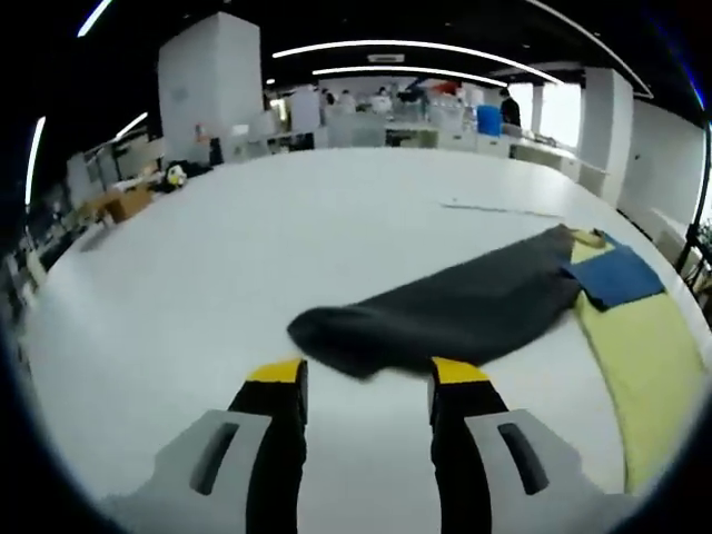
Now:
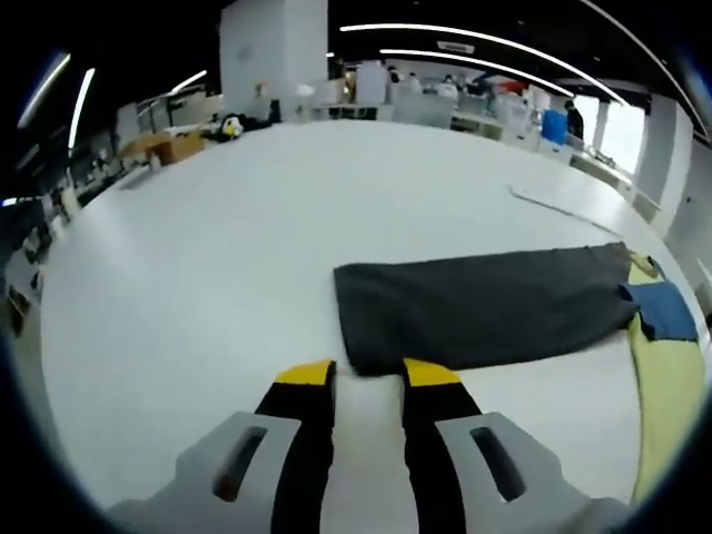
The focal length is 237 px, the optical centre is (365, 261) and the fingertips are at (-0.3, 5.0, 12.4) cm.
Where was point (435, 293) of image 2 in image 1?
[377, 322]
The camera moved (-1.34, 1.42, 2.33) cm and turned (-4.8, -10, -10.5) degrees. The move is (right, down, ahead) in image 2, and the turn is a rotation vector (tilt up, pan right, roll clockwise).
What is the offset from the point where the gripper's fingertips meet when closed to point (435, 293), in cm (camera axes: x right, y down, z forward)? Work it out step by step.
In image 1: (377, 322)
Lens distortion: too large to triangulate
Depth ≈ 15.9 cm
Right of the camera ≈ 4.9 cm
Down from the camera ≈ 2.2 cm
Offset = (right, down, depth) - fingertips = (4.9, 2.2, 15.9) - (-0.3, 5.0, 12.4) = (5.2, -2.8, 3.5) cm
Between the fingers? no
